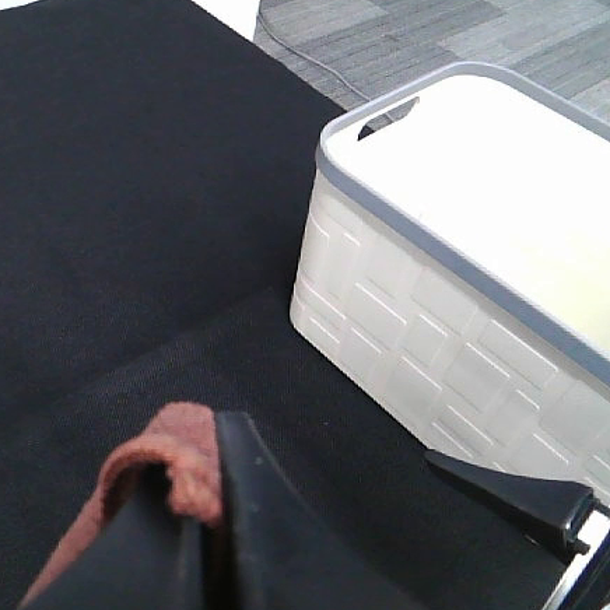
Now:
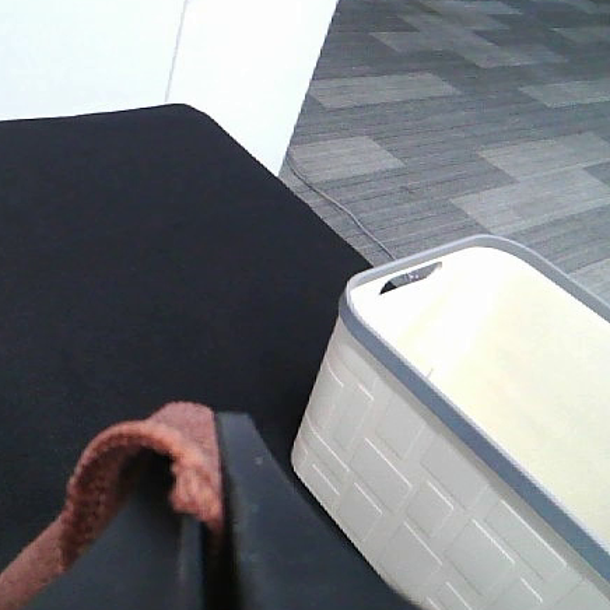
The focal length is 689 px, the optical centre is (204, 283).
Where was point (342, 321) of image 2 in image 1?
[320, 172]
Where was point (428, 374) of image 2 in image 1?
[418, 215]
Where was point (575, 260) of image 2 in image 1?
[571, 87]
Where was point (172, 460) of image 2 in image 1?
on the gripper
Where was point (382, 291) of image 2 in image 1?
[360, 137]
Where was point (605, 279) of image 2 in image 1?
[602, 101]
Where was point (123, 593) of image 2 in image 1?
on the gripper
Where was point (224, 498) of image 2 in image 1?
on the gripper
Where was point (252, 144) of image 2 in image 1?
[219, 11]
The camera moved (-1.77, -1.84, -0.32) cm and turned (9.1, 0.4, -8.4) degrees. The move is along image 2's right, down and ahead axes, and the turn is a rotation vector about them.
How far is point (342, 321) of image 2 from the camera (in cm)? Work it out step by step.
Match in image 1: (320, 172)
Lens distortion: small
With the camera's turn undone = (320, 172) rotated by (-9.1, -0.4, 8.4) degrees = (321, 300)
Disparity in x = 321 - 342 = -21 px
Pixels from centre = 321 - 204 = 117 px
Depth = (focal length * move right - pixels from centre * move ahead) / disparity = (689 * (-1.77) - 117 * (-0.32)) / (-21) = (-1219.53 - (-37.44)) / (-21) = -1182.09 / (-21) = 56.3 cm
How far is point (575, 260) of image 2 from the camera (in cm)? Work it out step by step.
Match in image 1: (571, 87)
Lens distortion: small
With the camera's turn undone = (571, 87) rotated by (-9.1, -0.4, 8.4) degrees = (572, 254)
Disparity in y = 254 - 260 = -6 px, too small to triangulate
Estimated depth: about 257.3 cm
